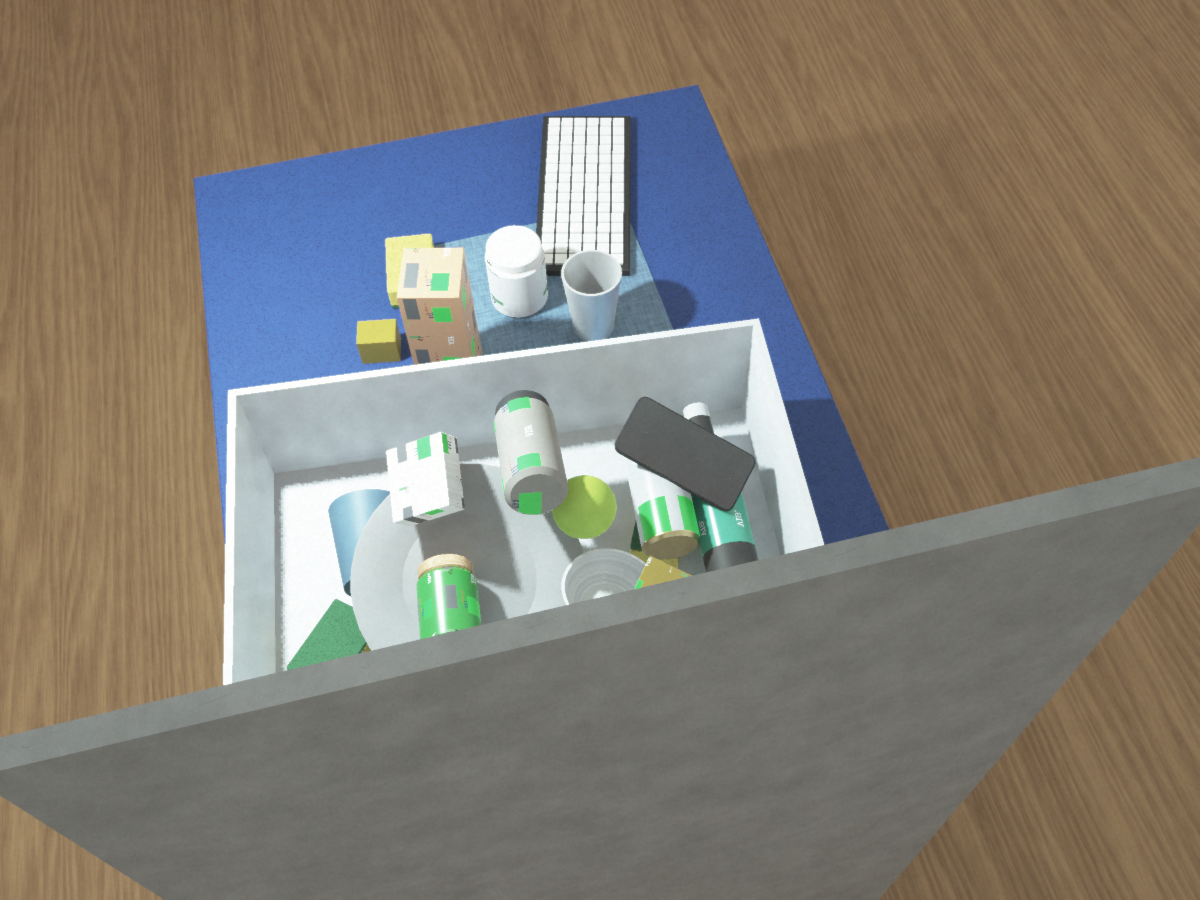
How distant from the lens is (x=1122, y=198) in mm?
2662

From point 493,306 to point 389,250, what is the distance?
0.160 meters

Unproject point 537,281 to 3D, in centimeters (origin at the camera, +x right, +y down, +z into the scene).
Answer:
(-8.0, -21.7, 151.9)

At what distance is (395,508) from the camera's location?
4.136 feet

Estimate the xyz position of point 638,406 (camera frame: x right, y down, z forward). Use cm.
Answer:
(4.3, -4.8, 131.5)

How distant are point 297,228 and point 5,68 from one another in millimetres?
1809

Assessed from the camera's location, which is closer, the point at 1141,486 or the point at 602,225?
the point at 1141,486

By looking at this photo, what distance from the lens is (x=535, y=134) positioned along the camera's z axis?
1755mm

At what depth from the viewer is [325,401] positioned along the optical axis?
133.8 cm

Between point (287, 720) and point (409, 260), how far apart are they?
0.753 meters

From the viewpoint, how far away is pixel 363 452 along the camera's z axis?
1436 mm

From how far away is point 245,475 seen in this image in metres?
1.296

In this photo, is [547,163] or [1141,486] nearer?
[1141,486]

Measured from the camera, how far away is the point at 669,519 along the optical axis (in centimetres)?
128.2

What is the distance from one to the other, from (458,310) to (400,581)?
313 millimetres

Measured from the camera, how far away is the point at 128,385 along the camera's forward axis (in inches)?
95.96

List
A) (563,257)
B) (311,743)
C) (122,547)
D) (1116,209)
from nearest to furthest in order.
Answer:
(311,743)
(563,257)
(122,547)
(1116,209)
